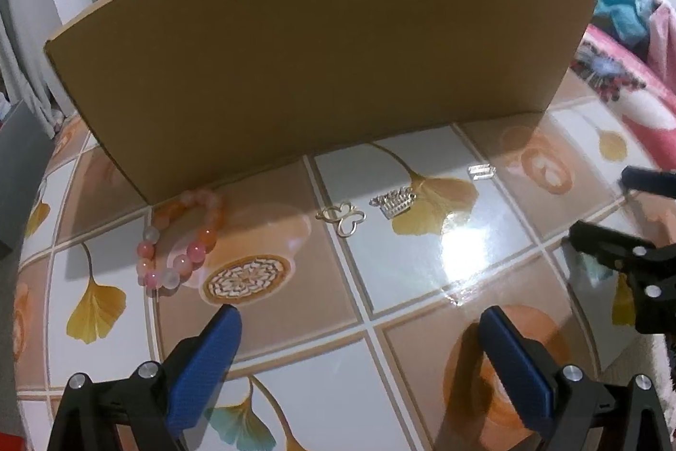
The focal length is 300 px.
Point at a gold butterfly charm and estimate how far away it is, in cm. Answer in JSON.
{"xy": [334, 215], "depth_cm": 14.1}
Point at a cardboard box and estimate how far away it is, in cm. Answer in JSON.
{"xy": [241, 60], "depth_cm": 9.6}
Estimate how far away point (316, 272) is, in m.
0.127
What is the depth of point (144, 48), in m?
0.071
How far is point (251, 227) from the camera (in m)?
0.137
